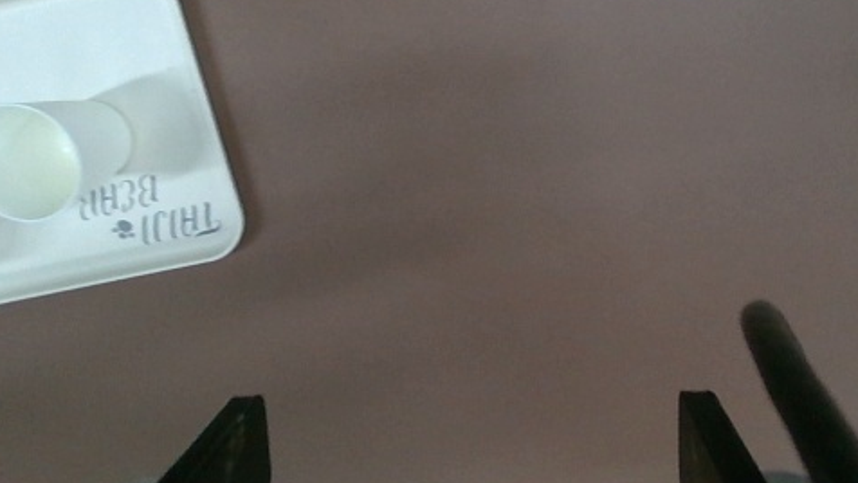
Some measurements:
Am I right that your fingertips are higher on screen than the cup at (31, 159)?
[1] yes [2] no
2

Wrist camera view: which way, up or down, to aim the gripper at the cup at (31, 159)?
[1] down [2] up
2

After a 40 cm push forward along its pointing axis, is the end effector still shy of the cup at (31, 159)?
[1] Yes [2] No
2

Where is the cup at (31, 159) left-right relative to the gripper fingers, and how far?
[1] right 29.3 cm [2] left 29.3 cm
2

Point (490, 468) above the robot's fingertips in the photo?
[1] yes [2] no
2

